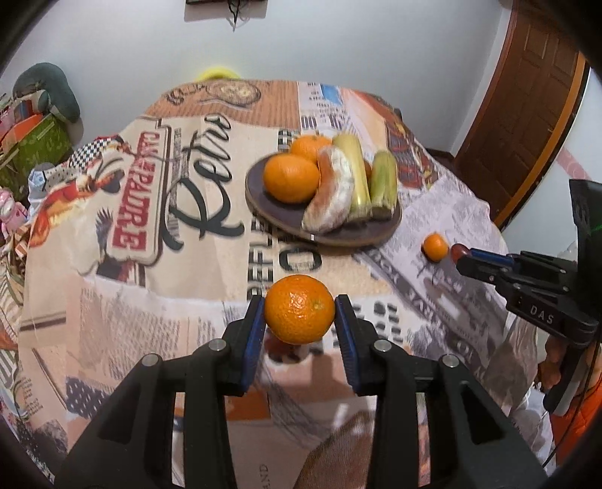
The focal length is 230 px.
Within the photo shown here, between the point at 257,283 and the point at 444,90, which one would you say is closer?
the point at 257,283

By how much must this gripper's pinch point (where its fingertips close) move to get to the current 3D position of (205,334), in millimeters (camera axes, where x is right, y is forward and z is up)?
(-76, 31, -38)

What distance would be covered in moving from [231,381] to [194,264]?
0.521 feet

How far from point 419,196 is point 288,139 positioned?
0.238 meters

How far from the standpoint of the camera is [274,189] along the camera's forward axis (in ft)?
0.775

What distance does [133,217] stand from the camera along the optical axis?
20.3cm

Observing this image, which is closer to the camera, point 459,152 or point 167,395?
point 167,395

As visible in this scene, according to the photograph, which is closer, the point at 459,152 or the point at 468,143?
the point at 468,143

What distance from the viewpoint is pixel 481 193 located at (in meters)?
1.614

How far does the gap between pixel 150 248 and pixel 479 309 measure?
37.5cm

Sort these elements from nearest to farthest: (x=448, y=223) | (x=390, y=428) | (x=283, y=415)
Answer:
1. (x=390, y=428)
2. (x=283, y=415)
3. (x=448, y=223)

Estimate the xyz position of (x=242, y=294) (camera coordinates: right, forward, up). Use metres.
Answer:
(-0.051, 0.190, -0.044)

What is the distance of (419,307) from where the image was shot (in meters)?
0.202

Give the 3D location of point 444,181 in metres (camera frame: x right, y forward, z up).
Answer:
(0.275, 0.375, 0.118)

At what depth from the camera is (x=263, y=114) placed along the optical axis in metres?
0.412

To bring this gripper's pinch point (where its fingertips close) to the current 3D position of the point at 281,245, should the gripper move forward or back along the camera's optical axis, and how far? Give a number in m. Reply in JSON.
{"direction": "forward", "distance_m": 0.098}

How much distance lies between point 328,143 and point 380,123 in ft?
0.863

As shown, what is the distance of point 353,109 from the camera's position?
1.551 feet

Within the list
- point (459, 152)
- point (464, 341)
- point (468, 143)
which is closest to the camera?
point (464, 341)

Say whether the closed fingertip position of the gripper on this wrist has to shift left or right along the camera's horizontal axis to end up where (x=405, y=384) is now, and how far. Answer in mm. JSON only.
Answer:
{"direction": "right", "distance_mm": 32}

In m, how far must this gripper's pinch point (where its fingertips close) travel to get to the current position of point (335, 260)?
0.102

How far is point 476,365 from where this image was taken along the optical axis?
0.536 feet

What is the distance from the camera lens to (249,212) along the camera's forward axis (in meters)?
0.247

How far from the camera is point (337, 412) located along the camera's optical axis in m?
0.132

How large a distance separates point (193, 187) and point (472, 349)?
36.4 centimetres

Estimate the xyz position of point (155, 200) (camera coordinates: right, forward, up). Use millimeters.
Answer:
(-176, 236, 51)

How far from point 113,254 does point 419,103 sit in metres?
1.945
